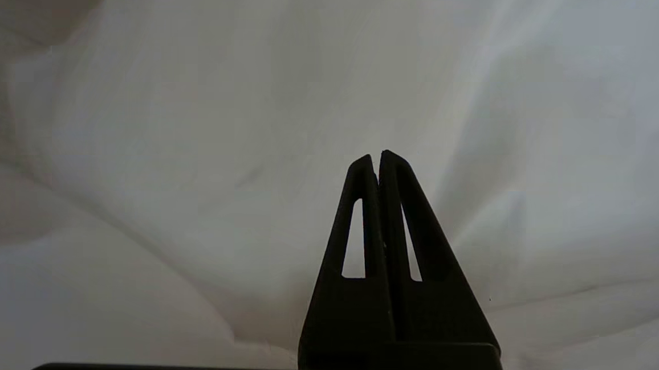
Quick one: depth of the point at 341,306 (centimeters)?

7.9

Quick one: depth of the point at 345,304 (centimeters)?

7.9

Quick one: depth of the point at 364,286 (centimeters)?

8.3

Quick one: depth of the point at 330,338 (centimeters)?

7.2

